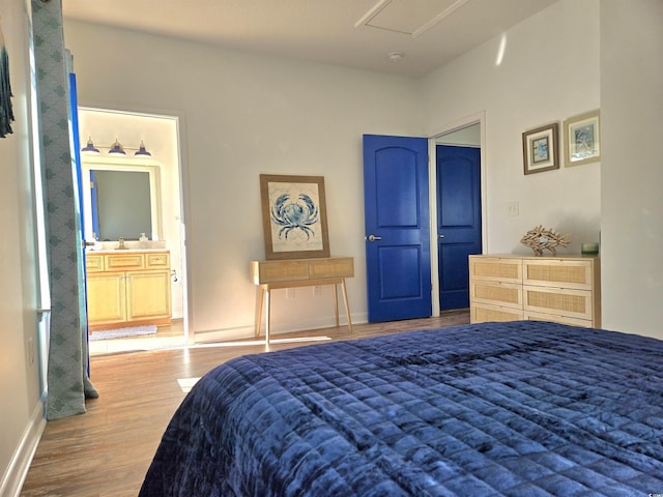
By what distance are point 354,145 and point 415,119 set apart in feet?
3.00

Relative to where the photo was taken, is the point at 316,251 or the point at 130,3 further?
the point at 316,251

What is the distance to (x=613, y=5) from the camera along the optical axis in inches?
103

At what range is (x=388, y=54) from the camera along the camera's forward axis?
452 cm

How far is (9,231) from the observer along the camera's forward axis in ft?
6.20

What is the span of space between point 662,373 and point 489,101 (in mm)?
3846

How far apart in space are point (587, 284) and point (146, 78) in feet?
13.0

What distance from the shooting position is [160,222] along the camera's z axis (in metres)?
5.82

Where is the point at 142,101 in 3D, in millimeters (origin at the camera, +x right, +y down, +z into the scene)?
(-1714, -1329, 3943)

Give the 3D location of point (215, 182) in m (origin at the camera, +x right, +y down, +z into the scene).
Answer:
(-1.13, -0.64, 4.24)

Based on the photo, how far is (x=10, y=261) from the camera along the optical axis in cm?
186

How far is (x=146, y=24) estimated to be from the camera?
3762 mm

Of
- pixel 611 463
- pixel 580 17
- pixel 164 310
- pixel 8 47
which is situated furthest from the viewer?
pixel 164 310

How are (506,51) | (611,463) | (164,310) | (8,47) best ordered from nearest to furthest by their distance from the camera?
(611,463) → (8,47) → (506,51) → (164,310)

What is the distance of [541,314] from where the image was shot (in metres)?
3.25

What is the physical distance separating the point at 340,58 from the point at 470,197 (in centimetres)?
249

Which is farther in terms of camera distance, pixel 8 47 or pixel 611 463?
pixel 8 47

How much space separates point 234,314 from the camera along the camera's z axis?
433cm

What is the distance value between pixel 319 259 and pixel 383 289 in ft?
3.28

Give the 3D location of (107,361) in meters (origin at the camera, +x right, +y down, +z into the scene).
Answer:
(-1.86, 0.94, 3.61)

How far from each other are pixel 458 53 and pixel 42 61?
12.3ft

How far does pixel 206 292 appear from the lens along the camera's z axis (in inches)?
165

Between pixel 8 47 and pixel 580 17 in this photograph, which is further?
pixel 580 17
